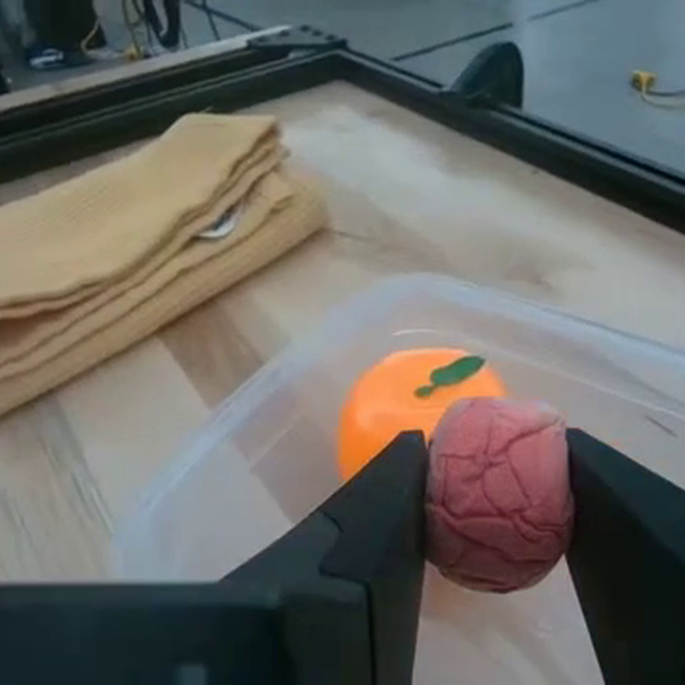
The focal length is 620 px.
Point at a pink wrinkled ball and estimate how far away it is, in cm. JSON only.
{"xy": [499, 501], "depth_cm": 9.0}
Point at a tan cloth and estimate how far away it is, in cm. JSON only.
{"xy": [35, 288], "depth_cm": 23.1}
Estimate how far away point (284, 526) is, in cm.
19.2
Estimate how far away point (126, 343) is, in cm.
25.4
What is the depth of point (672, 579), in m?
0.064
